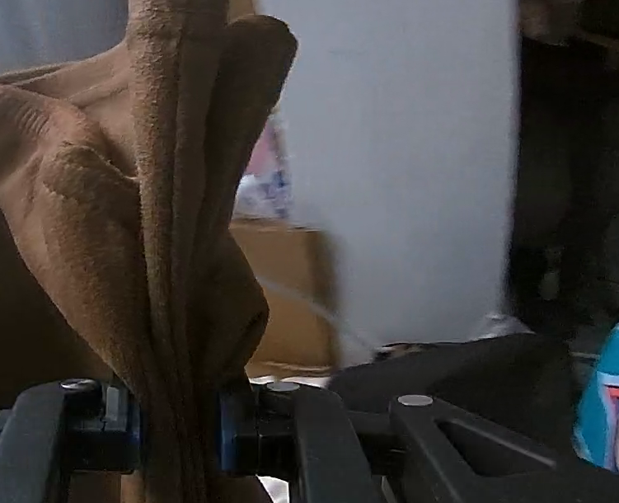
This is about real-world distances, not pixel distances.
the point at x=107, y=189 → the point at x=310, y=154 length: 0.453 metres
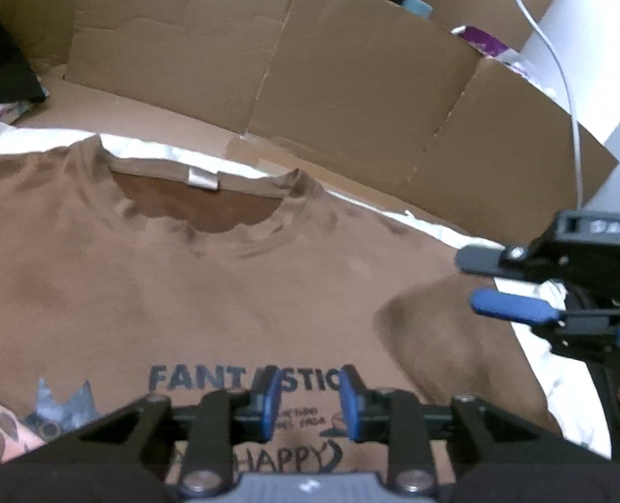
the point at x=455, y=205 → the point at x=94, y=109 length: 0.466 metres
